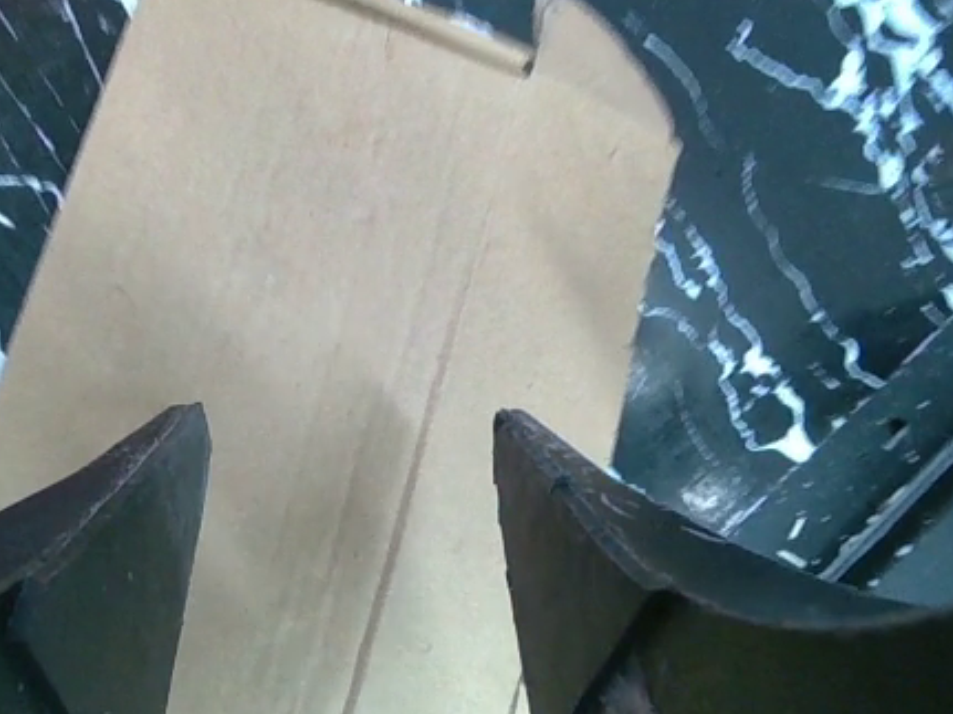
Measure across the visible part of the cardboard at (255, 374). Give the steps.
Physical span ≈ 14.0 cm
Edges: (20, 321), (609, 454)
Span in the image = √((609 - 20)² + (454 - 321)²) = 604 px
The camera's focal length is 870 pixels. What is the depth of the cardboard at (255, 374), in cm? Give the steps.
Distance from the camera = focal length × physical span / span in the image = 870 × 14.0 / 604 = 20.2 cm
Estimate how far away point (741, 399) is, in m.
0.271
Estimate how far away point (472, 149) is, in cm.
20.4
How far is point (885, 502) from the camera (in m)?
0.298
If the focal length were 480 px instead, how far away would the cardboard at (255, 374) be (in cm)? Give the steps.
Distance from the camera = focal length × physical span / span in the image = 480 × 14.0 / 604 = 11.1 cm
